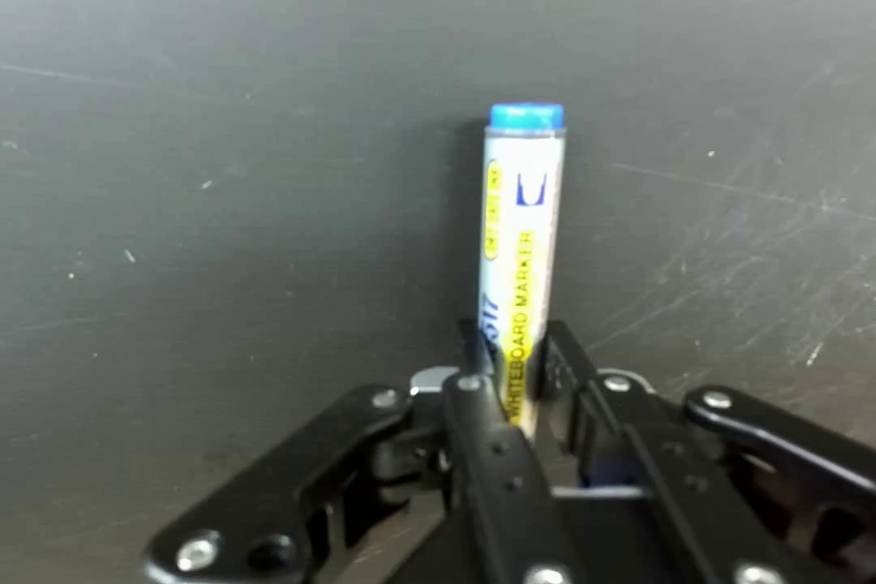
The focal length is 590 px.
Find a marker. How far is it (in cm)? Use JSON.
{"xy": [526, 124], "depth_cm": 13.6}
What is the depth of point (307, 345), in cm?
18.2
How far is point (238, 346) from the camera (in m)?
0.180
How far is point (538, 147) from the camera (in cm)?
13.7
